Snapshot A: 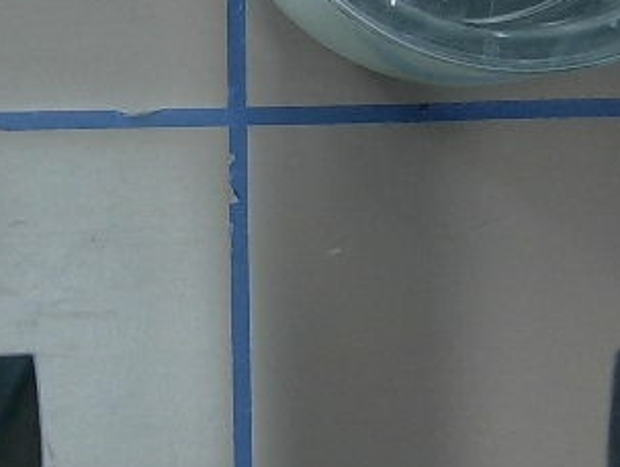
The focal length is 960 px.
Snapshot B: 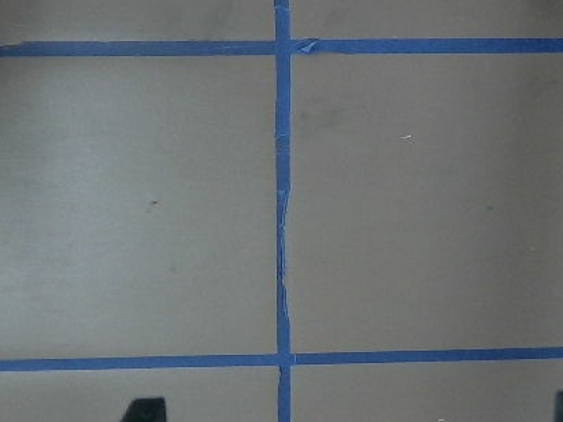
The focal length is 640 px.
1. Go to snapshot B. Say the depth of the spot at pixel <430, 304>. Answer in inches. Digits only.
19.1
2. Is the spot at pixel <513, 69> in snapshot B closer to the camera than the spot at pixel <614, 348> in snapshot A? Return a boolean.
True
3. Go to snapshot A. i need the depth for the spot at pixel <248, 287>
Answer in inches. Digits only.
20.2
